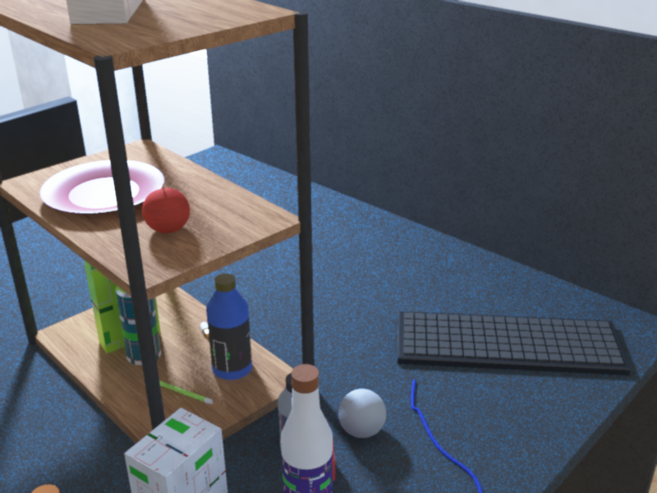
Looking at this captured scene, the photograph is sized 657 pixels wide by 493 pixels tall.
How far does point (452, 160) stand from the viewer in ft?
4.994

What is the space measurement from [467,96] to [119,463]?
87.1 centimetres

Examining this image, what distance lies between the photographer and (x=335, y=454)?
42.27 inches

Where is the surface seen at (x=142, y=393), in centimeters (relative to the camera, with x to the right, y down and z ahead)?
(-27.5, 21.7, 116.1)

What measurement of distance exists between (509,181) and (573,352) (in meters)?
0.360

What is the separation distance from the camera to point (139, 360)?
120.6 cm

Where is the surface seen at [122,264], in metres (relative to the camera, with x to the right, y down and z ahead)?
(-0.250, 0.022, 0.952)

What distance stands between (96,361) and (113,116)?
0.560 meters

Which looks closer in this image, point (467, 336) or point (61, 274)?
point (467, 336)

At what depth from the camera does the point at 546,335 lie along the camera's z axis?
4.191ft

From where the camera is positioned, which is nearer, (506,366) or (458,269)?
(506,366)

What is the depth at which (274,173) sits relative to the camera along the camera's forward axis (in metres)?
1.865

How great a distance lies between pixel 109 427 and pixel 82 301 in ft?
1.138

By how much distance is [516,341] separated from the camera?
49.78 inches

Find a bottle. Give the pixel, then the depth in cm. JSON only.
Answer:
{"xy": [228, 330], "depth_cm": 114.1}

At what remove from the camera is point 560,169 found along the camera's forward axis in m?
1.370

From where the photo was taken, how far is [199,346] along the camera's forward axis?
1259mm
